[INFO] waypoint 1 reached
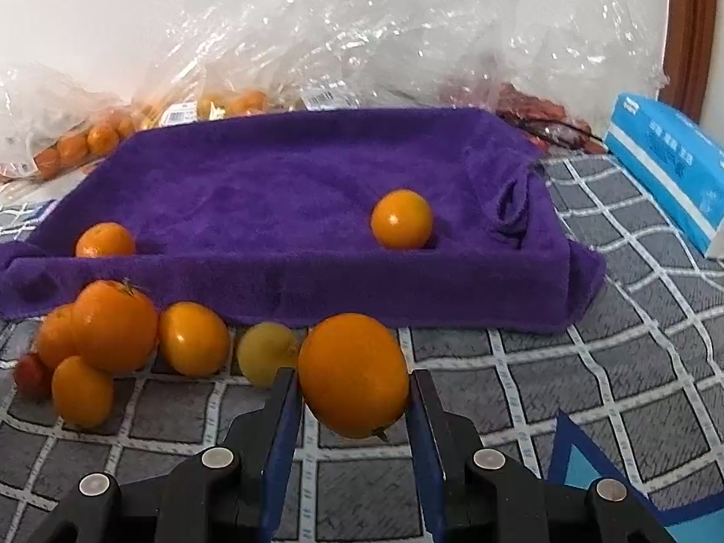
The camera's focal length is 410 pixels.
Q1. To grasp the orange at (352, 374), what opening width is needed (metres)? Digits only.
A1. 0.03

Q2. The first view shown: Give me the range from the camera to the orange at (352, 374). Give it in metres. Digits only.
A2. 0.10

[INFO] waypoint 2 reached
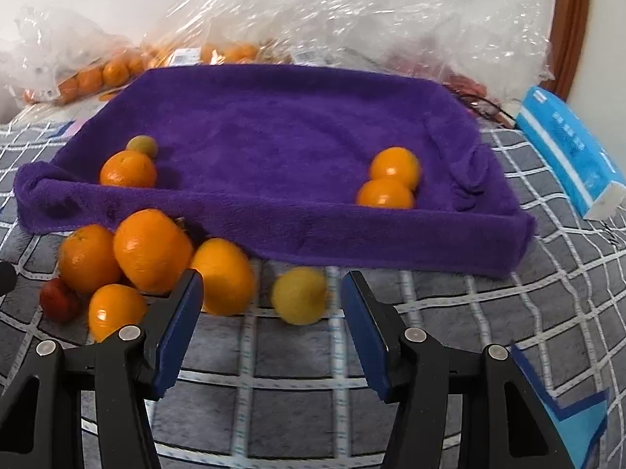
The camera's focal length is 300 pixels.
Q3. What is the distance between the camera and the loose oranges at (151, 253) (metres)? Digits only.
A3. 0.12

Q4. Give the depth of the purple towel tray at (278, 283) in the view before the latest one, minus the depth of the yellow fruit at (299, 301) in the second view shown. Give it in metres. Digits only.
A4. 0.06

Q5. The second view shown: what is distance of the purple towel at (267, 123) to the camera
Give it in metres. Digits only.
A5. 0.26

